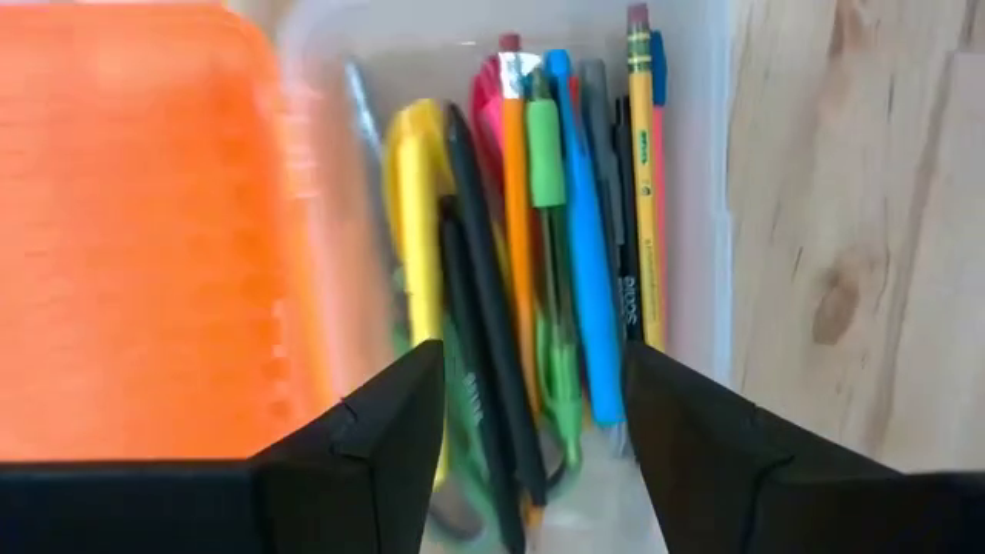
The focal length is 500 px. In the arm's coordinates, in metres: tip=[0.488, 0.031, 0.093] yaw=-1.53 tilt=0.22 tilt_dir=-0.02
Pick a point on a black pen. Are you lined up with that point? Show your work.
Black pen: pixel (624, 125)
Where the gripper would land: (523, 314)
Offset right in the picture: about 0.035 m
Offset up in the picture: about 0.064 m
Picture right, in the arm's axes = (cos(yaw), sin(yaw)) = (cos(-1.53), sin(-1.53)) = (0.041, -0.999)
Picture up, in the arm's axes = (-sin(yaw), cos(yaw)) = (0.999, 0.041)
Move = offset right * picture right + offset up * picture up = 0.035 * (0.041, -0.999) + 0.064 * (0.999, 0.041) = (0.065, -0.032) m
Target = tip + move = (0.488, 0.031) + (0.065, -0.032) = (0.553, -0.001) m
Length of the move = sqrt(0.065^2 + (-0.032)^2) = 0.072 m
Lined up (within 0.02 m)? 0.072 >= 0.02, so no
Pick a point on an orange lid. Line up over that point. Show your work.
Orange lid: pixel (151, 370)
Where the gripper would land: (523, 314)
Offset right in the picture: about -0.138 m
Offset up in the picture: about -0.022 m
Picture right, in the arm's axes = (cos(yaw), sin(yaw)) = (cos(-1.53), sin(-1.53)) = (0.041, -0.999)
Picture up, in the arm's axes = (-sin(yaw), cos(yaw)) = (0.999, 0.041)
Move = offset right * picture right + offset up * picture up = -0.138 * (0.041, -0.999) + (-0.022) * (0.999, 0.041) = (-0.028, 0.137) m
Target = tip + move = (0.488, 0.031) + (-0.028, 0.137) = (0.460, 0.168) m
Length of the move = sqrt((-0.028)^2 + 0.137^2) = 0.140 m
Lined up already (within 0.02 m)? 0.140 >= 0.02, so no
